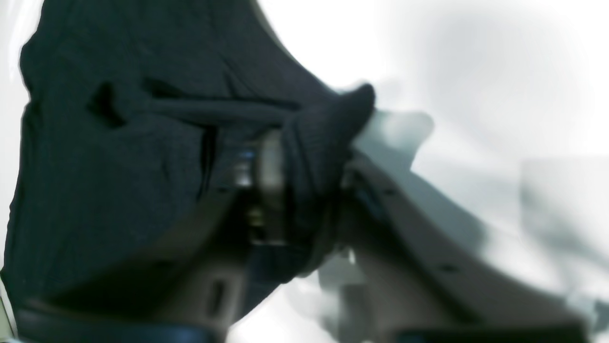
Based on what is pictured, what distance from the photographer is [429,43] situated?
100mm

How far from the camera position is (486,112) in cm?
9.3

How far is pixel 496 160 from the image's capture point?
0.301ft

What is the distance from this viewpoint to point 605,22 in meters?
0.08

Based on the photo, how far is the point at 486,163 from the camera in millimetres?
93

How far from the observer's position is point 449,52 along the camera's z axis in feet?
0.32

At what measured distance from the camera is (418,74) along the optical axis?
4.04 inches

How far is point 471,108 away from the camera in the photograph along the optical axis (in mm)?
95

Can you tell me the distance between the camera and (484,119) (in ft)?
0.30
